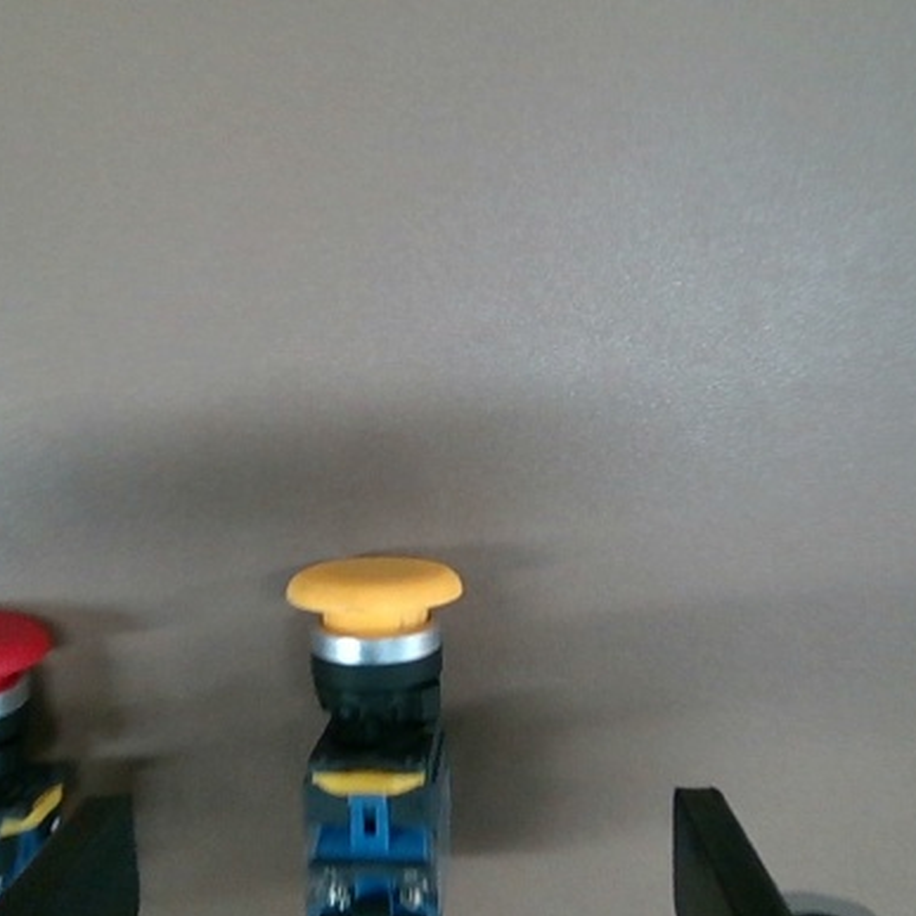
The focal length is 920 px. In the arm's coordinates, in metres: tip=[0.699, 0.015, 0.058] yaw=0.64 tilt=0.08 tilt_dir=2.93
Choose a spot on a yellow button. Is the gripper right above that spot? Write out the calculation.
Yellow button: at (377, 732)
Going straight down, the gripper lands at: (423, 736)
Error right in the picture ~ -0.010 m
Error up in the picture ~ 0.000 m
Picture right, in the arm's axes = (cos(yaw), sin(yaw)) = (cos(0.64), sin(0.64)) = (0.802, 0.597)
Picture up, in the arm's axes = (-sin(yaw), cos(yaw)) = (-0.597, 0.802)
Move = error right * picture right + error up * picture up = -0.010 * (0.802, 0.597) + 0.000 * (-0.597, 0.802) = (-0.008, -0.006) m
New position = tip + move = (0.699, 0.015) + (-0.008, -0.006) = (0.691, 0.009) m
Distance to move = sqrt((-0.008)**2 + (-0.006)**2) = 0.010 m
Lined up (within 0.02 m)? 0.010 < 0.02, so yes
